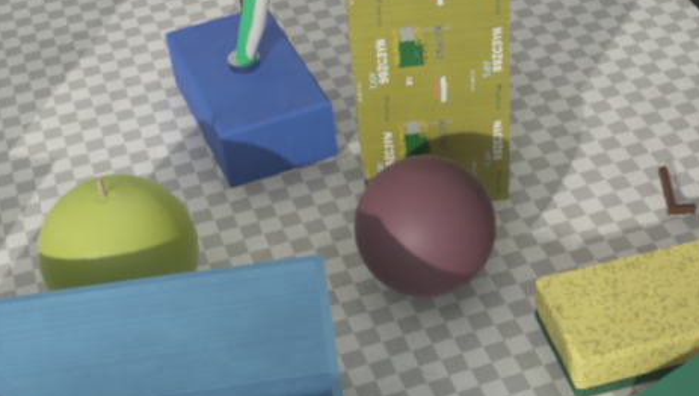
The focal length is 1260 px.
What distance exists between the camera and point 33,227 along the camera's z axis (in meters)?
0.67

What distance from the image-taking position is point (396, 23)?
1.891 feet

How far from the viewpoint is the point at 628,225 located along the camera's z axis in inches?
24.74

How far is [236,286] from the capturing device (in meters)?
0.52

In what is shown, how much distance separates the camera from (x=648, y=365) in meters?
0.54

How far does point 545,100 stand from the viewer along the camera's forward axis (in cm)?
71.2

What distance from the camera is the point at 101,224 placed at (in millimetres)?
562

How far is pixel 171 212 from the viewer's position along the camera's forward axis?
1.895ft
